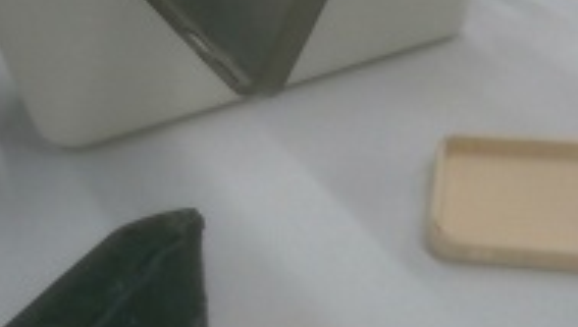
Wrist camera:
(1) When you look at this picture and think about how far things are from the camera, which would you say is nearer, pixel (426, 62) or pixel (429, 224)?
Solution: Pixel (429, 224)
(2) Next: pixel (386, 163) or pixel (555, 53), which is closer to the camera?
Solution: Pixel (386, 163)
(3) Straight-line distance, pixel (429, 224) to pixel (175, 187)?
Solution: 12 centimetres
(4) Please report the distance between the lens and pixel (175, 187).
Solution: 32 centimetres
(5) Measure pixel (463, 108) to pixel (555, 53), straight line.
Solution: 9 centimetres
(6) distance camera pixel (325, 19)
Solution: 37 centimetres
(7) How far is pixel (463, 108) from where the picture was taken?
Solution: 36 centimetres
